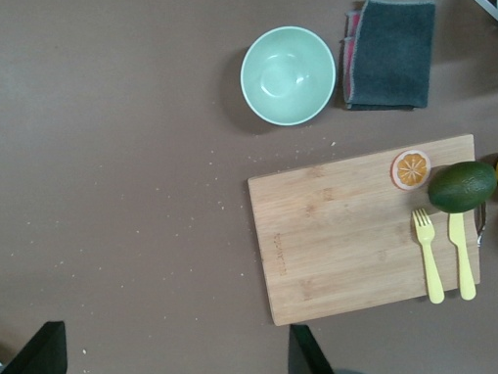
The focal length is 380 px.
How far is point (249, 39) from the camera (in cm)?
51.3
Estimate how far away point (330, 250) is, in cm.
56.6
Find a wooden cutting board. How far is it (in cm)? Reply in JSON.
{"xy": [341, 250], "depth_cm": 56.7}
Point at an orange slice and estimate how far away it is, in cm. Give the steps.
Position in the image: (411, 166)
Opposite edges: (391, 169), (430, 169)
Size in the image = 430 - 391 = 39 px
True size ~ 5.6 cm
Depth = focal length * true size / size in the image = 380 * 5.6 / 39 = 54.6 cm
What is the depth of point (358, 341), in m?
0.614
